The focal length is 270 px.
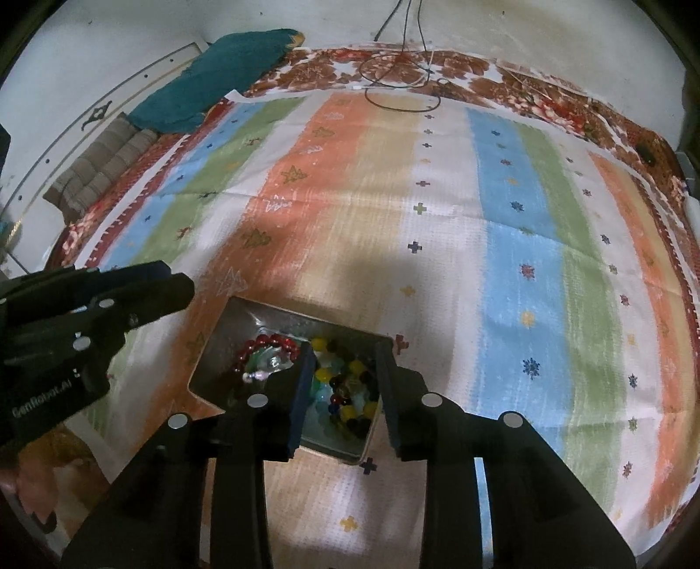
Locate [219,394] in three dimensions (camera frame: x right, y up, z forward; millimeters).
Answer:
(-113, -94, 202)

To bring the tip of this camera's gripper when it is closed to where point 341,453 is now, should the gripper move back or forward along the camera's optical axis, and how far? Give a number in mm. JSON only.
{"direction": "forward", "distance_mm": 65}

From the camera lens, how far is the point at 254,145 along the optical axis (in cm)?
44.4

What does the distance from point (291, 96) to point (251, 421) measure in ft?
2.426

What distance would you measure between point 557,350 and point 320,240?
297 mm

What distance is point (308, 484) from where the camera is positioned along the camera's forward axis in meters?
0.178

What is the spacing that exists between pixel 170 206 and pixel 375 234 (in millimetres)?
363

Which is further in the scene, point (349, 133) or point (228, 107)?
point (228, 107)

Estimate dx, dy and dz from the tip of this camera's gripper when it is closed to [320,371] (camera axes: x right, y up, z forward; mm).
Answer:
(-25, -37, 95)

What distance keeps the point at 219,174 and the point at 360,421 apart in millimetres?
441

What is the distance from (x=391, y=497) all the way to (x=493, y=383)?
0.135 m

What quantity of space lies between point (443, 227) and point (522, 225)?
0.117 meters

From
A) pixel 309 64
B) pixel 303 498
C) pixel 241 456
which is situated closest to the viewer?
pixel 241 456

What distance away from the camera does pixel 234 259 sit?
11.89 inches

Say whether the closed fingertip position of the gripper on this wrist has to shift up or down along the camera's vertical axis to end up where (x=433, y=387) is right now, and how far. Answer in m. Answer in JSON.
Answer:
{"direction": "down", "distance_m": 0.052}

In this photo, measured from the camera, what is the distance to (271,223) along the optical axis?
330 millimetres

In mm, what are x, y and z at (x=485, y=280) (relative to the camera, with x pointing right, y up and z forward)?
(146, 6, 263)

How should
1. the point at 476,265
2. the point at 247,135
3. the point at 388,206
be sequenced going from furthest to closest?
the point at 247,135, the point at 388,206, the point at 476,265

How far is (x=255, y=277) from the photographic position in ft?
0.945

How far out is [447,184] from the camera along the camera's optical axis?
1.118ft

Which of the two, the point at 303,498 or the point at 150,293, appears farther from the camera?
the point at 303,498

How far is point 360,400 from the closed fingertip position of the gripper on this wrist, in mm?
99

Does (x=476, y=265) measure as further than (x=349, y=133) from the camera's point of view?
No

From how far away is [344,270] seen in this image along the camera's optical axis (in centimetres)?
28.9

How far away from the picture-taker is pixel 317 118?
1.535 feet

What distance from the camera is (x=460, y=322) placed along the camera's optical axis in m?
0.245

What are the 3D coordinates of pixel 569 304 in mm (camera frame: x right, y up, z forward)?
(260, -21, 238)
